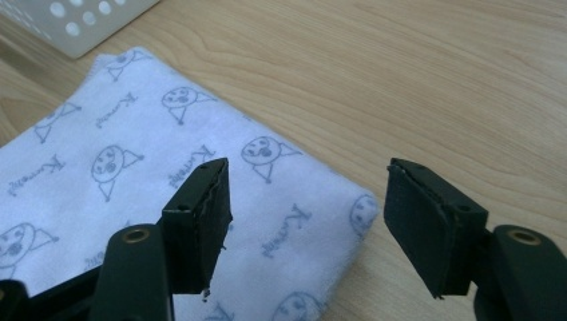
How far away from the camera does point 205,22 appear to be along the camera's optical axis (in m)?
0.243

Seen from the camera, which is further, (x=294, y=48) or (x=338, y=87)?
(x=294, y=48)

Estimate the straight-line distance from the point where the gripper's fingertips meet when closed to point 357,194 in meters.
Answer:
0.030

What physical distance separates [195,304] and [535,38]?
27.3 cm

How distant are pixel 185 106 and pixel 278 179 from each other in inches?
2.73

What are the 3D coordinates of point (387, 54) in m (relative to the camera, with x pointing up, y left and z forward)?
(0.076, -0.075, 0.208)

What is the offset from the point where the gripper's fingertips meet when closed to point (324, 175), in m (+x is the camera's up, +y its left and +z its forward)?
(-0.001, -0.010, 0.023)

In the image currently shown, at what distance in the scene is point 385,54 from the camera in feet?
0.684

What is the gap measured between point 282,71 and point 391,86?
0.246 feet

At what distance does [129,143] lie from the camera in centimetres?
15.0

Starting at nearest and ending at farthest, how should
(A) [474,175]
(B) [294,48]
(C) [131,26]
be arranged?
(A) [474,175] < (B) [294,48] < (C) [131,26]

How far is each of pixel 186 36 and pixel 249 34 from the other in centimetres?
5.2

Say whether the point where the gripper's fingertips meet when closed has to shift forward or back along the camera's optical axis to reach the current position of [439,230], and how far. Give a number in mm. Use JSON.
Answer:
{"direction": "back", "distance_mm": 41}

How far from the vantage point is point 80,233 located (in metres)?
0.131

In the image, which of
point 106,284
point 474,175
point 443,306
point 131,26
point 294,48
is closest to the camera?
point 106,284

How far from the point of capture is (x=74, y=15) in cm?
21.2

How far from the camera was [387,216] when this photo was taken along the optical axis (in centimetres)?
11.6

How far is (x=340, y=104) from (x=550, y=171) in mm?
119

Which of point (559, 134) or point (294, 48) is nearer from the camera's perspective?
point (559, 134)

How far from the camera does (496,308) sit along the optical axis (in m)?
0.060

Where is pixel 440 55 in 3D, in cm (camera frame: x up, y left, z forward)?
(7.4, -11.1, 20.4)

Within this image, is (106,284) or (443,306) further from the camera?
(443,306)

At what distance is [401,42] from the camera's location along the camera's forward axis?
0.213 metres

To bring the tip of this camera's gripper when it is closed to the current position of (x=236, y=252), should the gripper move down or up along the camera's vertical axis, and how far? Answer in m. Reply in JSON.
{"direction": "down", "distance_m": 0.032}

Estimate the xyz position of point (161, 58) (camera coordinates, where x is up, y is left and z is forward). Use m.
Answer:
(0.079, 0.095, 0.225)

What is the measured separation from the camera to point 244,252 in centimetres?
12.0

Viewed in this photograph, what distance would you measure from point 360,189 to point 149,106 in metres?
0.121
